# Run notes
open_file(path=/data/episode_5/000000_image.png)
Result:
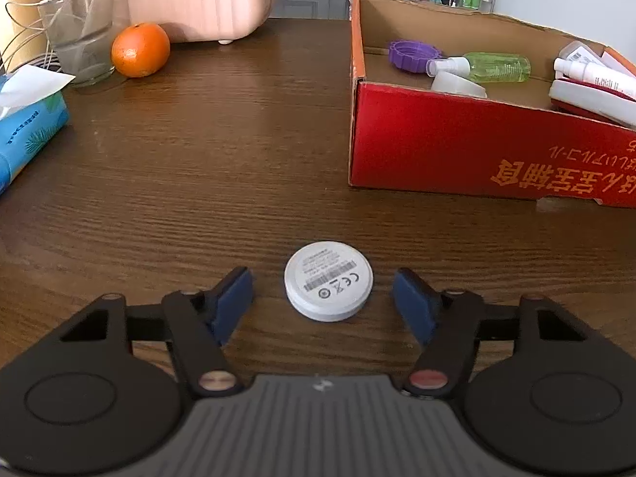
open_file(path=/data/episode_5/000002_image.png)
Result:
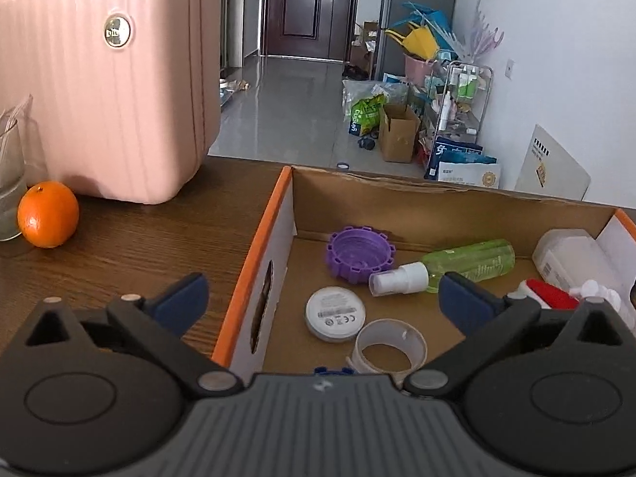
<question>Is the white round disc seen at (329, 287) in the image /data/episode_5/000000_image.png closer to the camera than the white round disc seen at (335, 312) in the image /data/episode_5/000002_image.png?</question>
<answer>Yes</answer>
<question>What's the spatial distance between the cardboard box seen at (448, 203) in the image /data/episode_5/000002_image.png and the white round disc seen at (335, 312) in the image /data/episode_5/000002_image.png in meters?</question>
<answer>0.131 m</answer>
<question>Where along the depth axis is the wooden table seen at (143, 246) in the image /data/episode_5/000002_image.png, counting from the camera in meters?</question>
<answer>0.286 m</answer>
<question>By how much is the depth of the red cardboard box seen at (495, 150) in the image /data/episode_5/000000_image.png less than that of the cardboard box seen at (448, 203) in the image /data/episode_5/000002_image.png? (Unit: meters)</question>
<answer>0.102 m</answer>
